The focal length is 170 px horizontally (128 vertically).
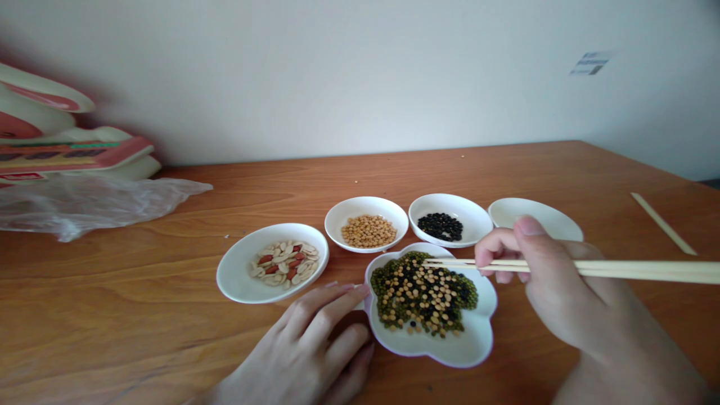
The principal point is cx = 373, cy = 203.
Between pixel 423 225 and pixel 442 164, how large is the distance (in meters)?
0.251

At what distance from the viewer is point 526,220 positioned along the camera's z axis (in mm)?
124

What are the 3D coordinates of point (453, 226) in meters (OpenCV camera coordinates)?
(0.134, 0.052, 0.292)

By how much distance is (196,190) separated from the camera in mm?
344

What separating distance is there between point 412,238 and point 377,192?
0.499ft

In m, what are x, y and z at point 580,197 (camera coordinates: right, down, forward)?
(0.419, -0.016, 0.352)

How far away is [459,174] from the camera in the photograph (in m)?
0.414

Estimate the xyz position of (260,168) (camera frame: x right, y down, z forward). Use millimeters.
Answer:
(-284, -117, 438)

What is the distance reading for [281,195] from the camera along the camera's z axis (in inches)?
14.31

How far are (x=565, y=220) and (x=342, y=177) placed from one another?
0.400m

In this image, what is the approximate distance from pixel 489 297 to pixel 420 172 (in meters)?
0.329

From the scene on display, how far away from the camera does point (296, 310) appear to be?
154 millimetres

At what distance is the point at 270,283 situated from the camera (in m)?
0.219

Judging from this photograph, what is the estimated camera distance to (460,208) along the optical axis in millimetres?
287

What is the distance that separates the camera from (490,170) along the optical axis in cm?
42.1

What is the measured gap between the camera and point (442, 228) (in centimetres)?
28.9
